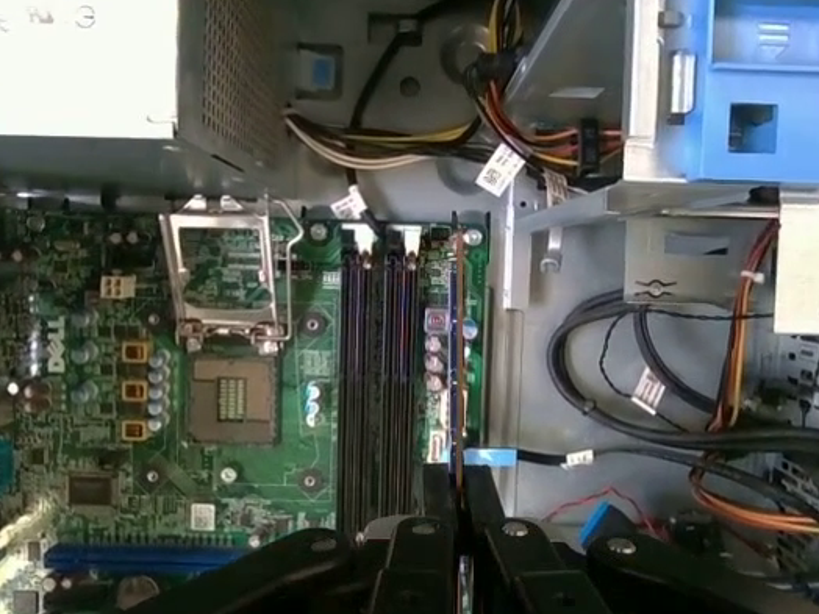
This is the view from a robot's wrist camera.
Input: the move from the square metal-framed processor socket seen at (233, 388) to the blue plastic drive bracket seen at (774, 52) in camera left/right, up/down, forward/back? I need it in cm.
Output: right 16.7 centimeters, up 10.0 centimeters, back 15.1 centimeters
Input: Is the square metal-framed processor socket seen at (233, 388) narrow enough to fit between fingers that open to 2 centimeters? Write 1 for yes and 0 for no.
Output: 0
